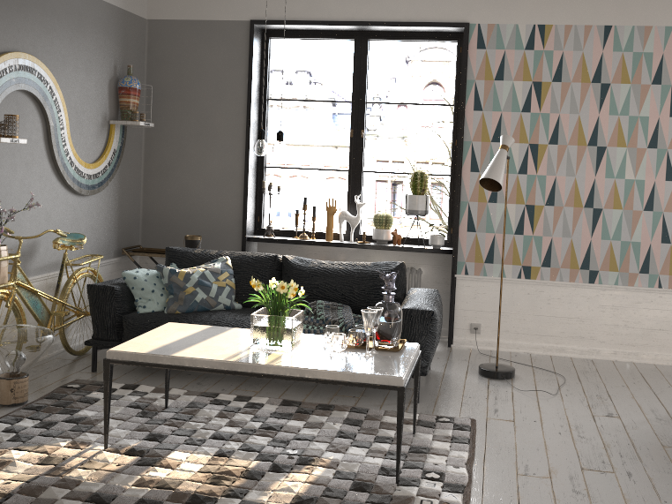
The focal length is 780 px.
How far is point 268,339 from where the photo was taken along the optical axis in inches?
154

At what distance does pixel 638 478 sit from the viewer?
379 cm

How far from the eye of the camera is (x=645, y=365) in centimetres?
601

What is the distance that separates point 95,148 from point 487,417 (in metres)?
3.56

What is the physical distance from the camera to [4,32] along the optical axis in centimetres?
486

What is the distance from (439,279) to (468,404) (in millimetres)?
1959

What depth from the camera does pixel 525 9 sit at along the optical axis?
6.04m

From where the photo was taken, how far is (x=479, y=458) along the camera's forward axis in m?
3.98

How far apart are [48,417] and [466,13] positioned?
422 cm

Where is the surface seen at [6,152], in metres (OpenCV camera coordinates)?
(-2.08, -0.63, 4.99)

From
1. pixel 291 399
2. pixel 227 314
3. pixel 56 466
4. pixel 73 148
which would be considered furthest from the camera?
pixel 73 148

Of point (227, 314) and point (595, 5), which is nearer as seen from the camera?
point (227, 314)

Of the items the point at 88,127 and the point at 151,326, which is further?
the point at 88,127

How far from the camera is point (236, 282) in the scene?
219 inches

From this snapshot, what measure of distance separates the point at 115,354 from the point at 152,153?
11.0 feet

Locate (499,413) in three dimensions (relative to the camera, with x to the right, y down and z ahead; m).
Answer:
(0.98, 0.97, 4.72)

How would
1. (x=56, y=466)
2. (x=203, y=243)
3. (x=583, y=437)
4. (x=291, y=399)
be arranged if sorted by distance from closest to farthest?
(x=56, y=466), (x=583, y=437), (x=291, y=399), (x=203, y=243)

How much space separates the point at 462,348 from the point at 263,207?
6.89ft

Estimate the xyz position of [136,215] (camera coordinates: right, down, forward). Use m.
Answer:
(-1.73, -0.32, 6.81)

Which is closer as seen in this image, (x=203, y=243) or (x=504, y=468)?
(x=504, y=468)

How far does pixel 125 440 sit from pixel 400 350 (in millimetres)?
1456

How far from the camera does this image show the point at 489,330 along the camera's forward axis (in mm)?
6354

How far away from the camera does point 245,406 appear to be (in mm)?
4615
